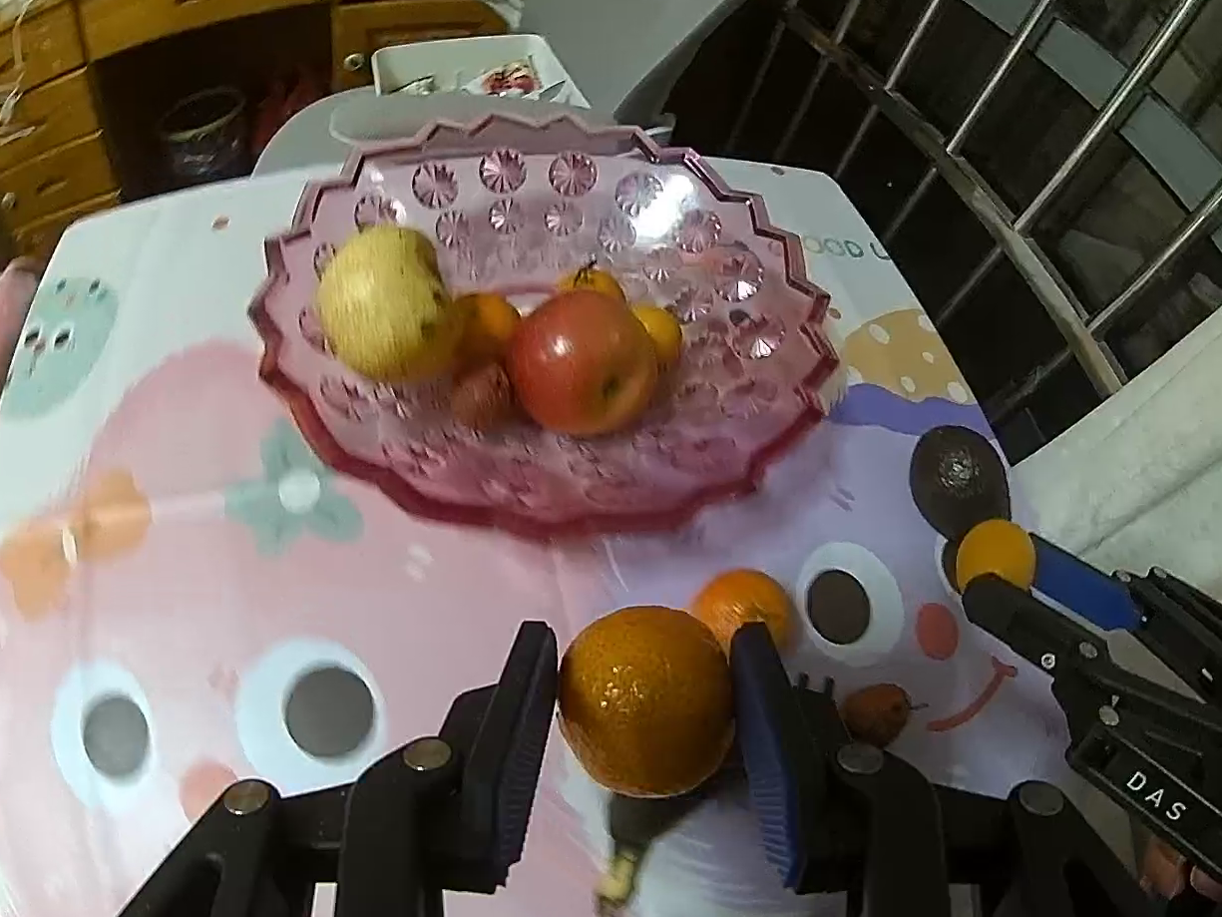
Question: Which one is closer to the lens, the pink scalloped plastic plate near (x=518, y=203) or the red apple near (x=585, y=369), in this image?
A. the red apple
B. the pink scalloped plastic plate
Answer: A

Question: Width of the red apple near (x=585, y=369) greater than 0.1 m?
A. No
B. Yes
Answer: A

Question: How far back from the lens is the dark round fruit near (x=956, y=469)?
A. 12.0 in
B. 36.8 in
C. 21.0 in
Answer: A

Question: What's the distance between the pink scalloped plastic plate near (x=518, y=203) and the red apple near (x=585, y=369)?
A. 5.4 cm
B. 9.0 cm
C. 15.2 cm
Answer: C

